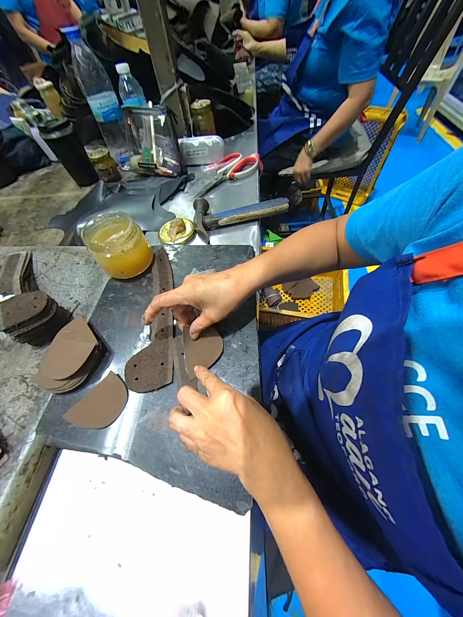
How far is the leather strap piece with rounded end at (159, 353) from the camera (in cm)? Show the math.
Edge pixels: (158, 249), (155, 391)
Actual size parallel to the image plane ≈ 21.6 cm
Size in the image = √((158 − 155)² + (391 − 249)²) = 142 px
Focal length ≈ 210 px
Depth = focal length × actual size ÷ size in the image = 210 × 21.6 ÷ 142 = 31.9 cm
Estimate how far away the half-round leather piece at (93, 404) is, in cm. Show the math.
Edge pixels: (70, 423), (120, 377)
Actual size parallel to the image plane ≈ 8.3 cm
Size in the image = √((120 − 70)² + (423 − 377)²) = 68 px
Depth = focal length × actual size ÷ size in the image = 210 × 8.3 ÷ 68 = 25.6 cm
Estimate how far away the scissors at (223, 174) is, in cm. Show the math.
Edge pixels: (194, 196), (262, 167)
Actual size parallel to the image plane ≈ 20.1 cm
Size in the image = √((262 − 194)² + (196 − 167)²) = 74 px
Depth = focal length × actual size ÷ size in the image = 210 × 20.1 ÷ 74 = 57.0 cm
